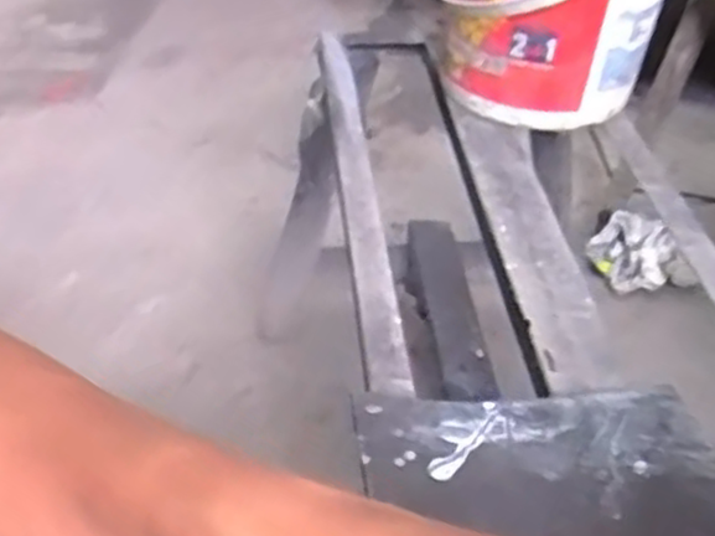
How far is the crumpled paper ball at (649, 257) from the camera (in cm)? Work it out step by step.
Opposite edges: (585, 257), (685, 258)
Physical size ≈ 13.7 cm
Size in the image = √((685 - 585)² + (258 - 257)²) = 100 px
Focal length ≈ 880 px
Depth = focal length · physical size / size in the image = 880 · 13.7 / 100 = 120.6 cm
